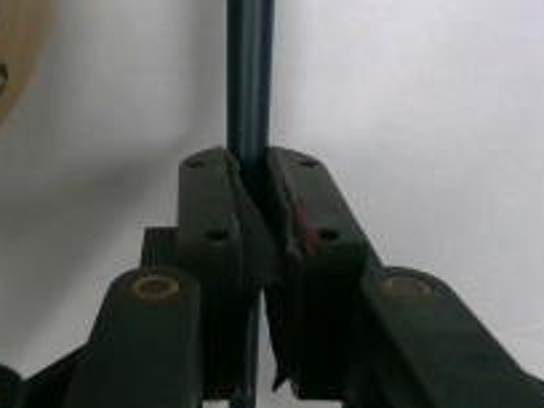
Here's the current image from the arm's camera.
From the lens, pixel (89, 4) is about 10.2 centimetres away.
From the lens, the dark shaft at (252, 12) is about 8.1 centimetres away.
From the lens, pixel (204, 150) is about 10.3 centimetres away.
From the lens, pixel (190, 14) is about 10.6 centimetres away.
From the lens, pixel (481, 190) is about 12.3 centimetres away.
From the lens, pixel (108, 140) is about 10.8 centimetres away.
